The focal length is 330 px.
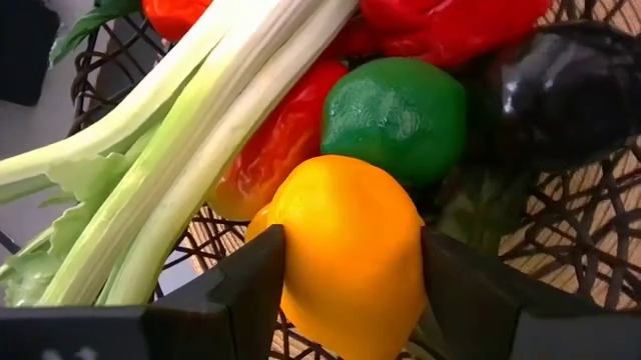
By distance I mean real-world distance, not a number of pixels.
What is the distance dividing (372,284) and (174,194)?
10.0 centimetres

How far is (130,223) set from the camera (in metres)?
0.139

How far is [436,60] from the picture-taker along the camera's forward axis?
0.500ft

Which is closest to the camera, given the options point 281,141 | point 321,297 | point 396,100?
point 321,297

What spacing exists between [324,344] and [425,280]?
0.037 m

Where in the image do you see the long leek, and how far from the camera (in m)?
(171,150), 0.141 m

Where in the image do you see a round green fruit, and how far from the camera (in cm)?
(395,114), 13.4 cm

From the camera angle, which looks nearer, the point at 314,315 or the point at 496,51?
the point at 314,315

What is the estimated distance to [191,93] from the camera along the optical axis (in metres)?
0.140

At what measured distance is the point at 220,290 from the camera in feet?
0.210

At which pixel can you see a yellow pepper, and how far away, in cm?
[349, 249], 9.1 cm

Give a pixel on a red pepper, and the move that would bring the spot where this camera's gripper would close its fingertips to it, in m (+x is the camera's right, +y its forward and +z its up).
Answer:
(275, 150), offset (-0.034, 0.054, 0.035)

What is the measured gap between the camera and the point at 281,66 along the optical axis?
0.490 feet

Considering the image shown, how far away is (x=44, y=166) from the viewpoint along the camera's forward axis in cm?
13.6

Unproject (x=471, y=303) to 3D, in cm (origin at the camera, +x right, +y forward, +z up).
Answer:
(3.4, 7.4, -2.8)

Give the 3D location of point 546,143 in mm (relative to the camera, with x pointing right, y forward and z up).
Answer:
(88, 127, 16)

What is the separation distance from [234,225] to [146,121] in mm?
102

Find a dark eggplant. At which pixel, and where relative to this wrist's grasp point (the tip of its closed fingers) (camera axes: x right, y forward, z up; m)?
(561, 90), offset (0.079, 0.011, 0.054)

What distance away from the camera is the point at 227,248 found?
22.0 centimetres

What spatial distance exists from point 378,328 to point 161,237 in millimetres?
104

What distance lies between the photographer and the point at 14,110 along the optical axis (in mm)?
2029

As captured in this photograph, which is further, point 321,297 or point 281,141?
point 281,141
